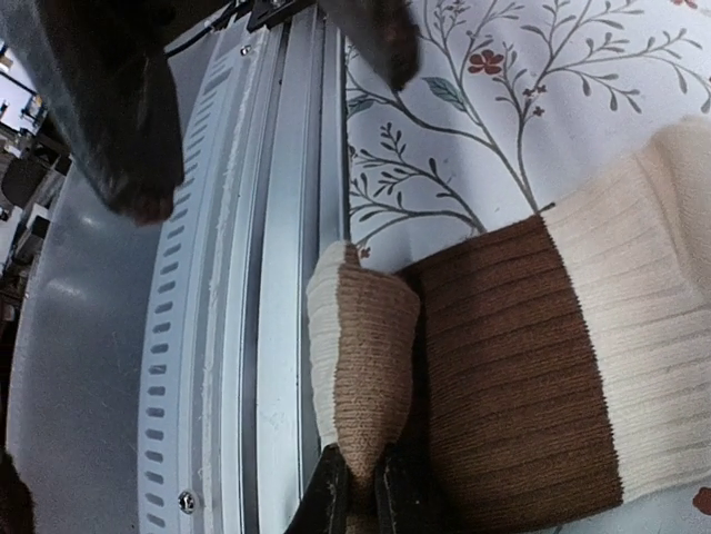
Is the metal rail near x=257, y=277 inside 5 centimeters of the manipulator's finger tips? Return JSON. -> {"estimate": false}
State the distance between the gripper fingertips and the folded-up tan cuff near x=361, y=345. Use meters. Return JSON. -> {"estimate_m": 0.033}
